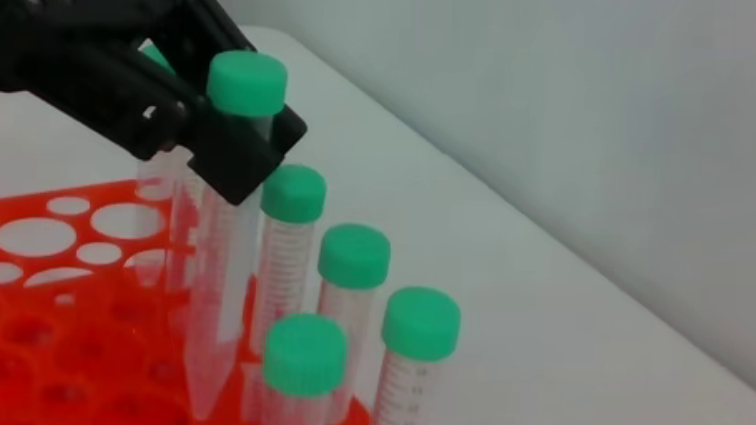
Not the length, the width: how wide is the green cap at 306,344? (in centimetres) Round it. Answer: 2 centimetres.
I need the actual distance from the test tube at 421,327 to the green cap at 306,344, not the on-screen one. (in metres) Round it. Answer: 0.04 metres.
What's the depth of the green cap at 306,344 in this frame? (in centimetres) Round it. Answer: 26 centimetres.
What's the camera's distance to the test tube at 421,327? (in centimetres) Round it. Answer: 29 centimetres.
